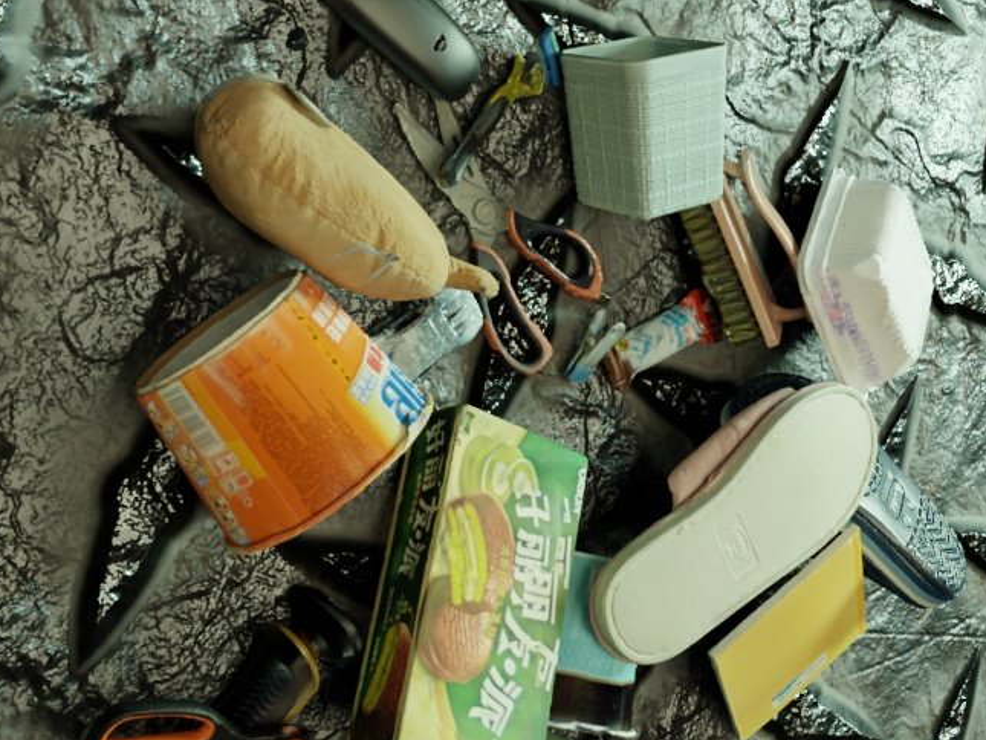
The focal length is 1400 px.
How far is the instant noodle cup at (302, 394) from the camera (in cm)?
82.7
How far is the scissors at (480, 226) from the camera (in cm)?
97.2
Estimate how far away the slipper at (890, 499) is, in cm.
112.9
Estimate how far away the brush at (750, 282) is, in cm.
105.1
